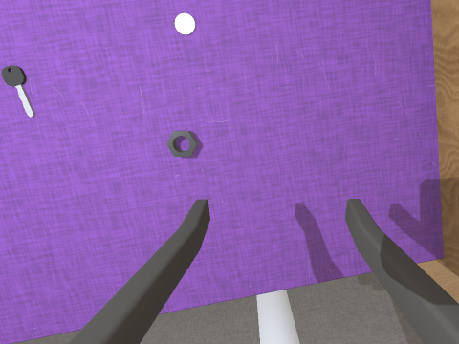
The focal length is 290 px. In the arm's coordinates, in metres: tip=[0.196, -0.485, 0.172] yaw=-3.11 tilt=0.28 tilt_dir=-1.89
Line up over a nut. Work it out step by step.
Nut: at (174, 147)
Where the gripper would land: (260, 165)
Offset right in the image ≈ -0.087 m
Offset up in the image ≈ 0.022 m
Image right, in the arm's axes = (cos(yaw), sin(yaw)) = (cos(-3.11), sin(-3.11)) = (-1.000, -0.032)
Image up, in the arm's axes = (-sin(yaw), cos(yaw)) = (0.032, -1.000)
Move = offset right · image right + offset up · image up = -0.087 · (-1.000, -0.032) + 0.022 · (0.032, -1.000) = (0.088, -0.019) m
Goal = tip + move = (0.196, -0.485) + (0.088, -0.019) = (0.284, -0.504) m
Distance to move = √(0.088² + (-0.019)²) = 0.090 m
Lined up before the move (within 0.02 m)? 0.090 ≥ 0.02, so no
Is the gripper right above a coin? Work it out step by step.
Coin: at (185, 24)
Where the gripper would land: (260, 165)
Offset right in the image ≈ -0.072 m
Offset up in the image ≈ 0.141 m
Image right, in the arm's axes = (cos(yaw), sin(yaw)) = (cos(-3.11), sin(-3.11)) = (-1.000, -0.032)
Image up, in the arm's axes = (-sin(yaw), cos(yaw)) = (0.032, -1.000)
Move = offset right · image right + offset up · image up = -0.072 · (-1.000, -0.032) + 0.141 · (0.032, -1.000) = (0.077, -0.139) m
Goal = tip + move = (0.196, -0.485) + (0.077, -0.139) = (0.273, -0.624) m
Distance to move = √(0.077² + (-0.139)²) = 0.159 m
Lined up (within 0.02 m)? 0.159 ≥ 0.02, so no
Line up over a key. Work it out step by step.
Key: at (18, 82)
Where the gripper would land: (260, 165)
Offset right in the image ≈ -0.231 m
Offset up in the image ≈ 0.086 m
Image right, in the arm's axes = (cos(yaw), sin(yaw)) = (cos(-3.11), sin(-3.11)) = (-1.000, -0.032)
Image up, in the arm's axes = (-sin(yaw), cos(yaw)) = (0.032, -1.000)
Move = offset right · image right + offset up · image up = -0.231 · (-1.000, -0.032) + 0.086 · (0.032, -1.000) = (0.234, -0.079) m
Goal = tip + move = (0.196, -0.485) + (0.234, -0.079) = (0.430, -0.564) m
Distance to move = √(0.234² + (-0.079)²) = 0.247 m
Lined up before the move (within 0.02 m)? 0.247 ≥ 0.02, so no
